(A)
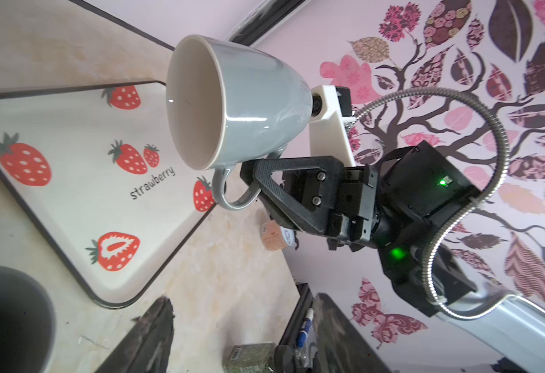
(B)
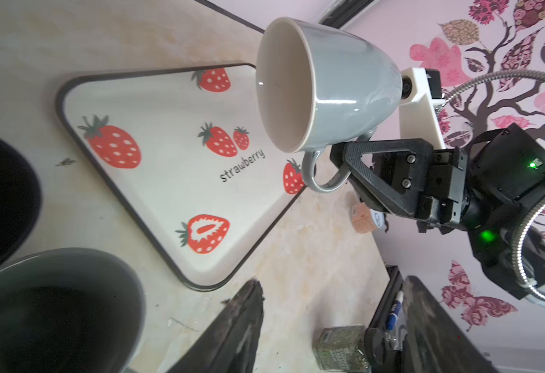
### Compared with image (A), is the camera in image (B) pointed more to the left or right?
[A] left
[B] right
[A]

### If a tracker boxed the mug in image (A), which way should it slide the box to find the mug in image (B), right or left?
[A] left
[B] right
[B]

